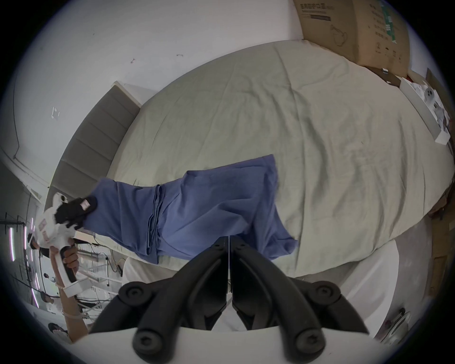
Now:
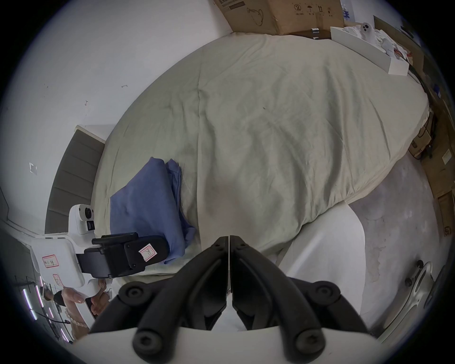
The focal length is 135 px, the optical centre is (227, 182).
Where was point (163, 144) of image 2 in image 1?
[249, 132]
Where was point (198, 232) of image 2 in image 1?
[298, 244]
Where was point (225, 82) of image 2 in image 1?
[322, 95]
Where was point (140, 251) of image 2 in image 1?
hidden
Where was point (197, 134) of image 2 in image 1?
[301, 140]
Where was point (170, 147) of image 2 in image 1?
[263, 140]
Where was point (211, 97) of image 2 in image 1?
[310, 106]
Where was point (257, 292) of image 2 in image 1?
on the gripper
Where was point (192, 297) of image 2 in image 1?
on the gripper
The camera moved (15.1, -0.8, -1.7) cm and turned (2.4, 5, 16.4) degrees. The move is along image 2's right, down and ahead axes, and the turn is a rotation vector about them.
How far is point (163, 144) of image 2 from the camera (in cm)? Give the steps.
In image 1: (249, 132)
Lens distortion: too large to triangulate
Depth ≈ 30.0 cm
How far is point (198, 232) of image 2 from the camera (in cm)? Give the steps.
In image 1: (298, 244)
Lens distortion: too large to triangulate
Depth ≈ 18.6 cm
